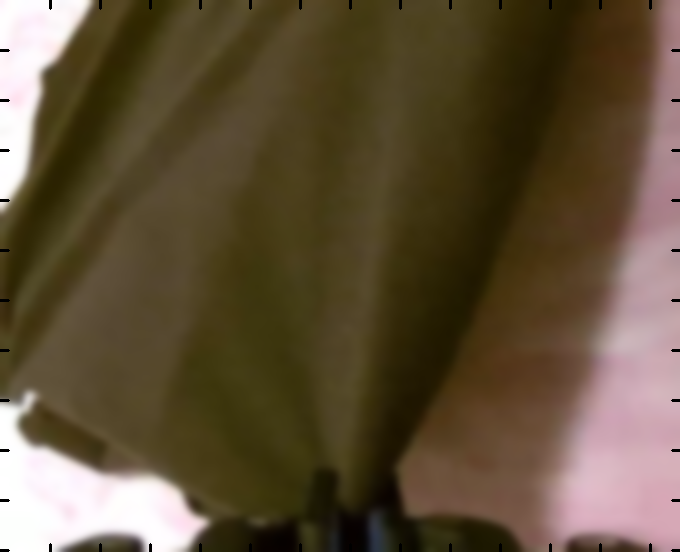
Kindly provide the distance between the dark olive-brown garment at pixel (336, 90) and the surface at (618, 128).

About 80 mm, straight-line.

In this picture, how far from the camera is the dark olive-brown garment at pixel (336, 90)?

I'd estimate 188 mm.

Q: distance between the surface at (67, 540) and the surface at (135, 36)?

Just about 215 mm.

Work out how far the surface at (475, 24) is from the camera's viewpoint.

164 mm from the camera.

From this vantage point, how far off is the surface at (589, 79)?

Roughly 196 mm.

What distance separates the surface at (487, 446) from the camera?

The camera is 191 mm from the surface at (487, 446).

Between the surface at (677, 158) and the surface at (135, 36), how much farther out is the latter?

89 mm.

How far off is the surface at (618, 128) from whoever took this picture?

Maybe 188 mm.

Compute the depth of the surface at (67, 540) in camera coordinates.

It's about 283 mm away.

